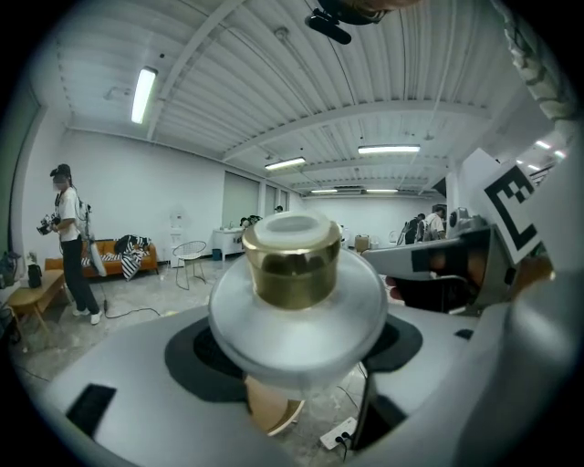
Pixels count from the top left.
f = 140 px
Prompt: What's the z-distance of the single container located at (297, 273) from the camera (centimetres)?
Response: 8.1

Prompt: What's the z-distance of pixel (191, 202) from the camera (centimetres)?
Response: 276.9

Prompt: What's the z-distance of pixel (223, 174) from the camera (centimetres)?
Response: 341.7

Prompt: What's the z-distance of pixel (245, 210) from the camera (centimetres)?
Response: 434.6

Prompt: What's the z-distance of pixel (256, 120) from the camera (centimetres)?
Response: 197.7

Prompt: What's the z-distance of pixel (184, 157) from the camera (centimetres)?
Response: 245.5

